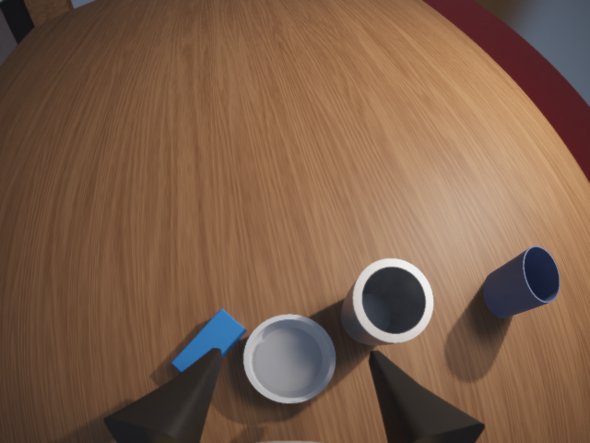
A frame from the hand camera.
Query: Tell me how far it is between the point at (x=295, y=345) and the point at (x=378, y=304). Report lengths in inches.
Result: roughly 2.5 inches
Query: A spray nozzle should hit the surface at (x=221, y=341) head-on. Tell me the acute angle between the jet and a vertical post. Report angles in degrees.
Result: roughly 0 degrees
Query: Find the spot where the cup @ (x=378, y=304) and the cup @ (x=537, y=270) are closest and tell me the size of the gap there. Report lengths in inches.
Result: roughly 3.3 inches
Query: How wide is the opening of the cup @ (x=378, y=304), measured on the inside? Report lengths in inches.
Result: roughly 1.5 inches
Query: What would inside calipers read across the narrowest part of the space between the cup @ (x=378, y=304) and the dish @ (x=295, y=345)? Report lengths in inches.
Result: roughly 0.5 inches
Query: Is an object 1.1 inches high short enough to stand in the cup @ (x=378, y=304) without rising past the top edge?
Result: yes
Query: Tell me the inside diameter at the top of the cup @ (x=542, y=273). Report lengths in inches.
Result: roughly 1.7 inches
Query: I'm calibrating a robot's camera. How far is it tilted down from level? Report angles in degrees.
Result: roughly 62 degrees
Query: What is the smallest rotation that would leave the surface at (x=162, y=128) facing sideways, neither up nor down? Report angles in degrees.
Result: roughly 90 degrees
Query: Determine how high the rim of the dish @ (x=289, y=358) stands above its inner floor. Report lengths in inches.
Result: roughly 0.6 inches
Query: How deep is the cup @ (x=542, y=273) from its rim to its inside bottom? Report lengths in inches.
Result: roughly 1.9 inches
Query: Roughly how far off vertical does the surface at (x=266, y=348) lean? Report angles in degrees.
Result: roughly 90 degrees
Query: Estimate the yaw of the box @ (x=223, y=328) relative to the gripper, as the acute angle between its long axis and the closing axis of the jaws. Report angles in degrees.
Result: roughly 52 degrees
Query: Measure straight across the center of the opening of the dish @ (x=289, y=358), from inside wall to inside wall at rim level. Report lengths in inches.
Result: roughly 1.9 inches
